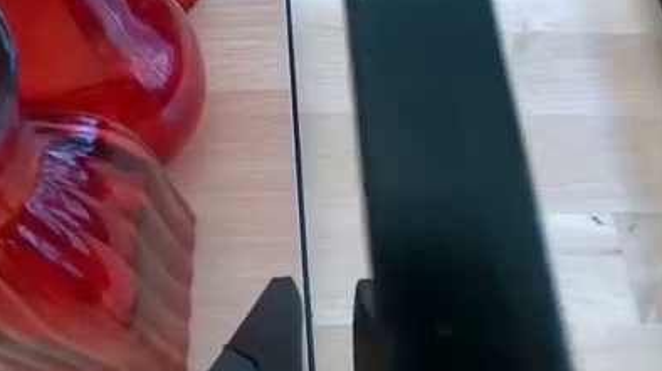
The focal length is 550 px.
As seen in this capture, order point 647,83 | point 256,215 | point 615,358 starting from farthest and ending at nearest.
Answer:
point 647,83, point 615,358, point 256,215

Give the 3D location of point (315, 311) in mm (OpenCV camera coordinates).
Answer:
(-7, 50, 212)

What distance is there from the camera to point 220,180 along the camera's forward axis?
0.188 meters

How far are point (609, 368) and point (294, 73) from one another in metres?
0.181

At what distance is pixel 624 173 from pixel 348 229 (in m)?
0.129

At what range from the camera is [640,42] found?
28.5 cm

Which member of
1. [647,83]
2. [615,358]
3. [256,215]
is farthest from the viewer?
[647,83]

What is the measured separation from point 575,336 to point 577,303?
1.4 centimetres

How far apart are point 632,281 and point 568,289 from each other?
28 millimetres

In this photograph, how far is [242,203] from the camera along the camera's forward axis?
0.185 m

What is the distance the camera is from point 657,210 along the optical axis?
9.73 inches

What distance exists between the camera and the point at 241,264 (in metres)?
0.177

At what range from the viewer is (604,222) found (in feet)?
0.796

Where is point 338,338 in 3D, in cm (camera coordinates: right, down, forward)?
(0.3, 5.9, 20.9)

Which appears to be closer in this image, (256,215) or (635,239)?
(256,215)

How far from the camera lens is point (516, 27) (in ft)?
0.920

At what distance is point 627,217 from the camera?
24.4 cm

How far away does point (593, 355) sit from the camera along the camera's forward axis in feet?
0.714

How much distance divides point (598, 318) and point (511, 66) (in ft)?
0.400

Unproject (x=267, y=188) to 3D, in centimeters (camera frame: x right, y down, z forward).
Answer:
(-2.2, 0.1, 18.8)

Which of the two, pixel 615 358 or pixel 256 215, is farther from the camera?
pixel 615 358

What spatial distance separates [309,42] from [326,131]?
0.048 metres
